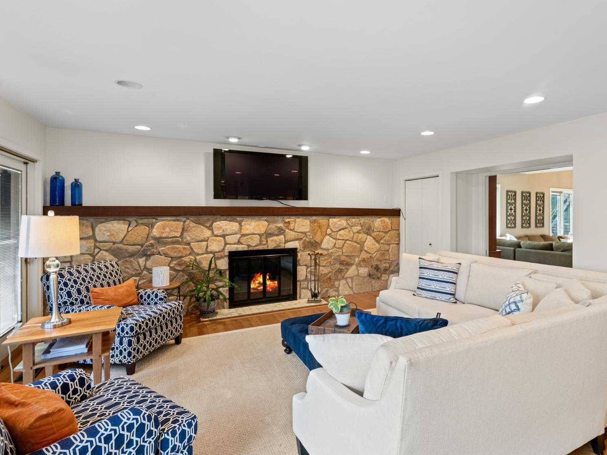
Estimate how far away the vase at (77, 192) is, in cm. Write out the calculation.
Opposite edges: (76, 178), (76, 205)
Physical size ≈ 33.2 cm
Size in pixels = 205 - 178 = 27 px
Focal length ≈ 330 px
Distance = focal length × physical size / size in pixels = 330 × 33.2 / 27 = 405.8 cm
